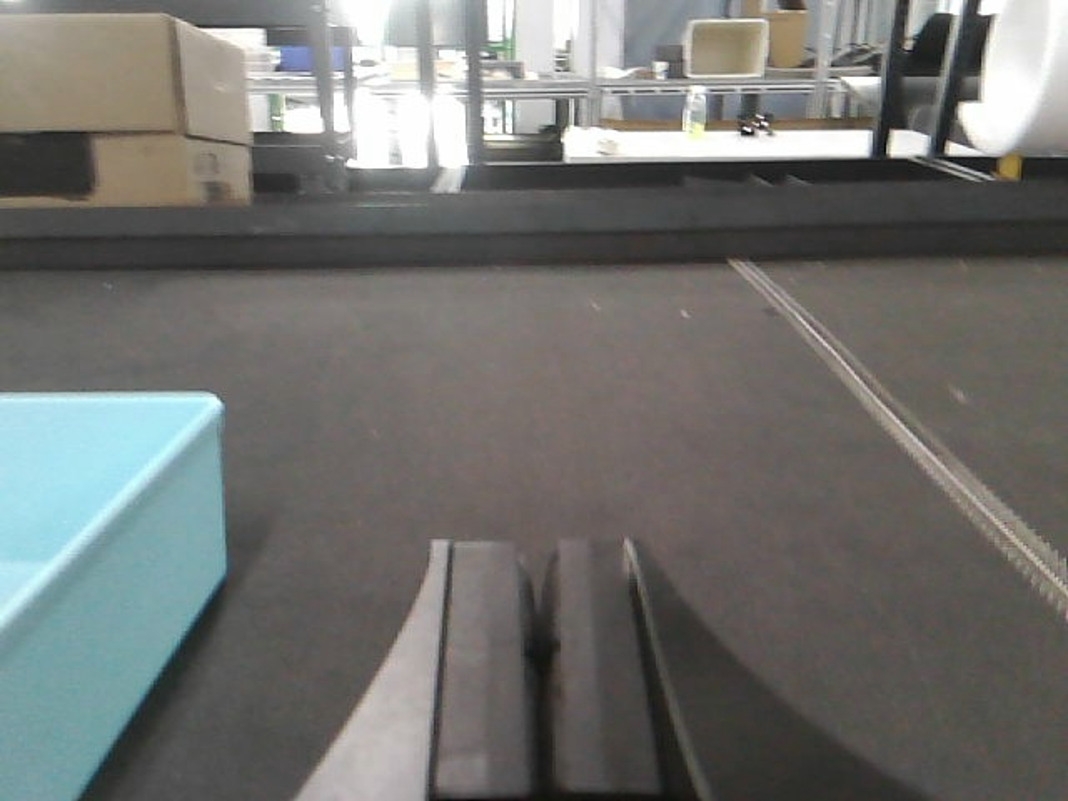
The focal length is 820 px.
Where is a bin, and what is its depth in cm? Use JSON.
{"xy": [84, 553], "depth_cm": 30.5}
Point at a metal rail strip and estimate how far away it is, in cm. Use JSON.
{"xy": [910, 441], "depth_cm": 57.6}
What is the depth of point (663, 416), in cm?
61.2
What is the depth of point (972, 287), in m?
0.881
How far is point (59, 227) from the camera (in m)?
0.979
